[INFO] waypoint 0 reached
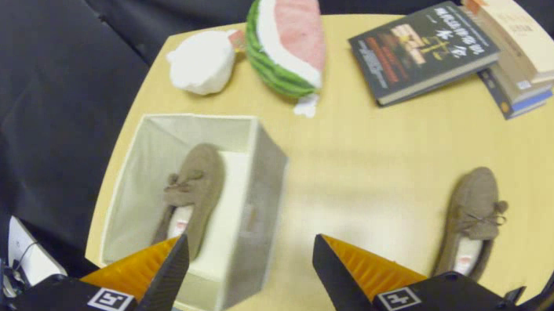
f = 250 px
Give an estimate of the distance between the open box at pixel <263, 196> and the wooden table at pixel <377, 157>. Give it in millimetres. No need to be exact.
207
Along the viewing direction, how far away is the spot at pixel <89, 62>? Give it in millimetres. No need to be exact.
721
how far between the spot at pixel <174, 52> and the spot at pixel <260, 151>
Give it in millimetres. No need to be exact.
416
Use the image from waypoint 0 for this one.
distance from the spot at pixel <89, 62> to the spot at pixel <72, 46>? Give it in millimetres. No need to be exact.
113
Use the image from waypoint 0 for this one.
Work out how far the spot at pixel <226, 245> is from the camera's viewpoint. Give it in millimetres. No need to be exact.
389
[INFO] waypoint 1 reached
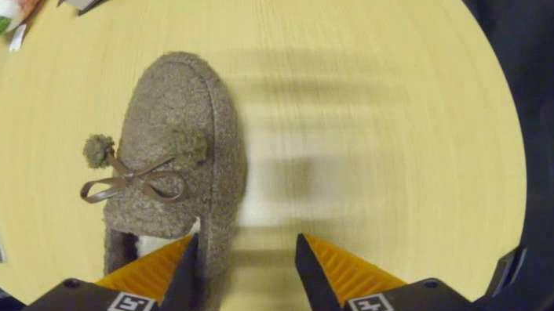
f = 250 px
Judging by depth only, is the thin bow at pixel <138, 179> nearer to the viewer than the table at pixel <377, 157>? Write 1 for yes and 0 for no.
1
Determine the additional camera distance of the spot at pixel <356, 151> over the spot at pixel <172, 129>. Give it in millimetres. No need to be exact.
53
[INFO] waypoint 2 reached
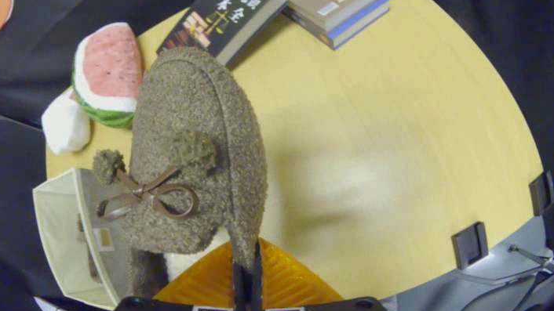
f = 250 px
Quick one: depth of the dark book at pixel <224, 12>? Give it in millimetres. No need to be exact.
362
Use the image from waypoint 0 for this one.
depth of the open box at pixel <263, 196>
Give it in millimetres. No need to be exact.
318
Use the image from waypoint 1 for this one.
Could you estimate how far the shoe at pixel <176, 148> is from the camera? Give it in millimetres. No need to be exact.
132
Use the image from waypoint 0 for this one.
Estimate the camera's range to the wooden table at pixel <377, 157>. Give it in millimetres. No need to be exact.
399
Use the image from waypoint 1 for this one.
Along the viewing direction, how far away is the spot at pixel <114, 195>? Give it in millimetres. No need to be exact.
124
